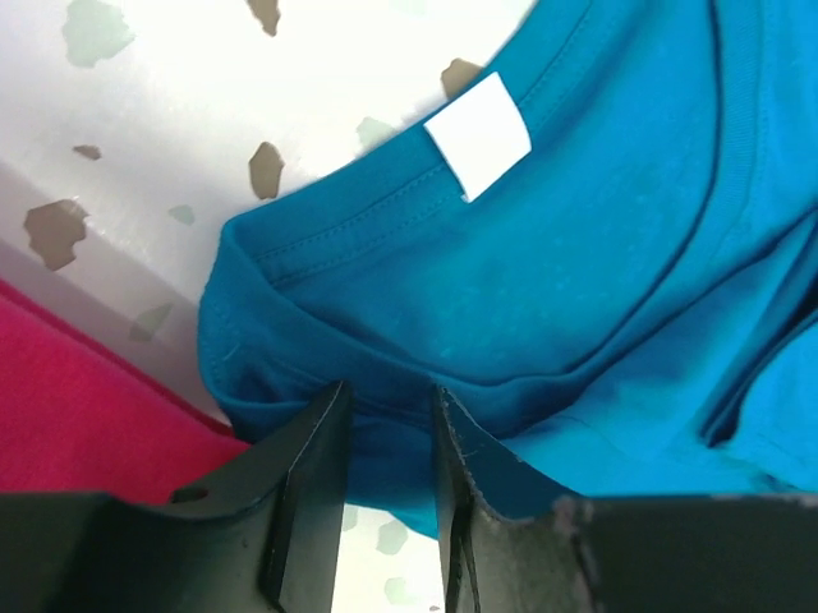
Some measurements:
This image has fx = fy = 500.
> In the wrist camera image, does the teal blue t-shirt at (603, 305) need to be moved right or left to be at the white label?
A. right
B. left
B
> After the gripper moves 2 cm in its pointing direction, are the fingertips short of the point level with the teal blue t-shirt at (603, 305)?
A. No
B. Yes
B
> With respect to the teal blue t-shirt at (603, 305), does the white label appear down or up in the frame?
A. down
B. up
B
